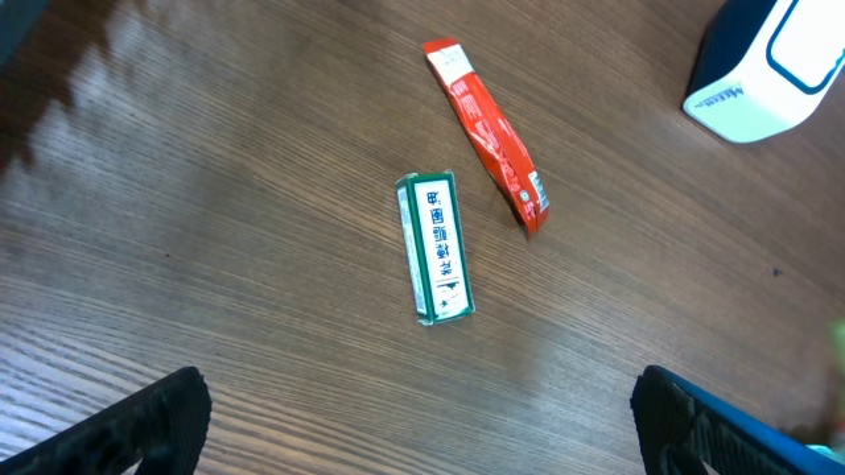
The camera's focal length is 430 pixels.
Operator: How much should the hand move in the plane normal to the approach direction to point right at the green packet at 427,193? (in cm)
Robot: 0.2 centimetres right, 2.2 centimetres down.
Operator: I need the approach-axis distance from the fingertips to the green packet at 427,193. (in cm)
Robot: 18.6 centimetres.
